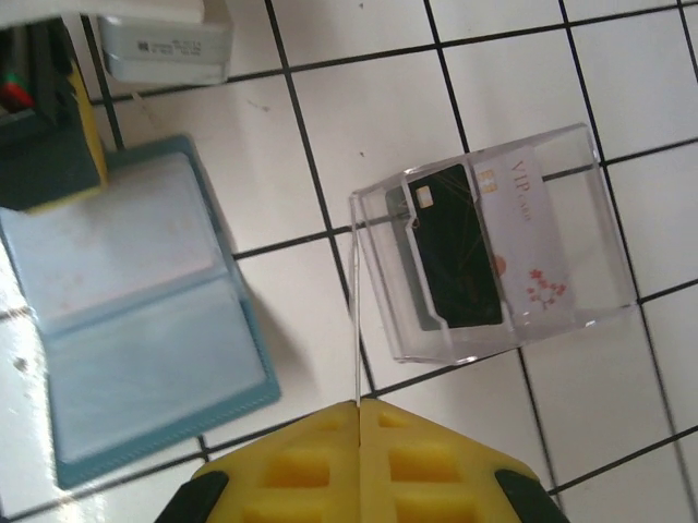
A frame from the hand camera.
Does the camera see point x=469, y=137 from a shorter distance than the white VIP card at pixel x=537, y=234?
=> Nope
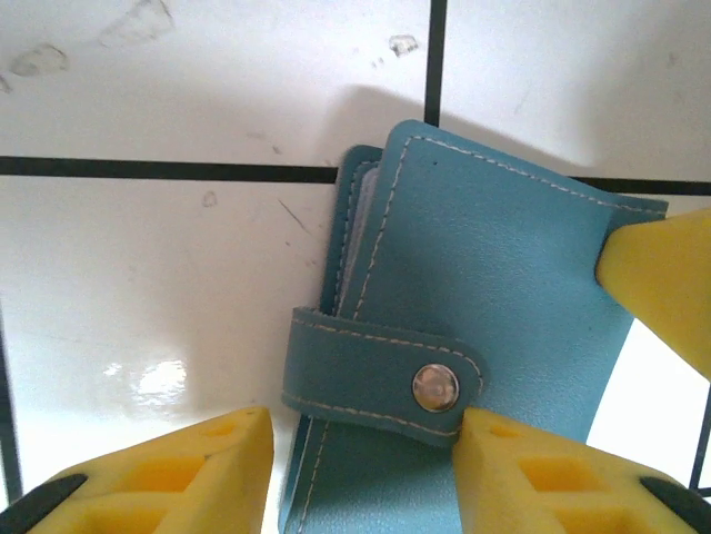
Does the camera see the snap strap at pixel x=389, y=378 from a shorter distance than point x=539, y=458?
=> Nope
